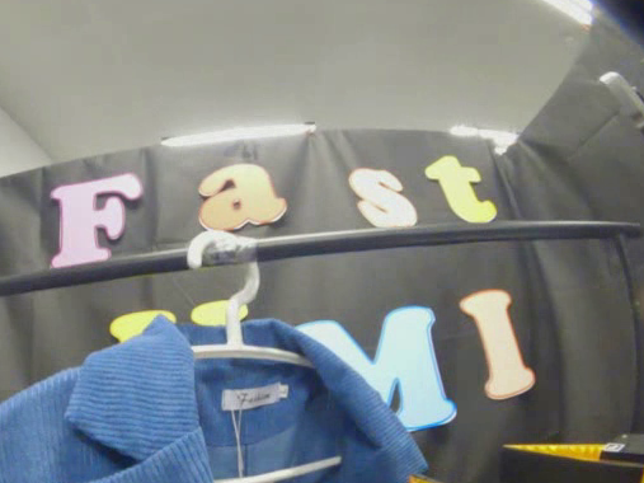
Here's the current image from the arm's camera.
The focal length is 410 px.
deeper of the spot at 104,74 and the spot at 70,130:
spot at 70,130
the spot at 134,127 depth estimate (m):
2.7
farther target (the spot at 126,134, the spot at 42,174):
spot at 126,134
range to the spot at 5,320 (m):
0.9
spatial distance the spot at 70,130 to the spot at 314,408 (m):
3.1
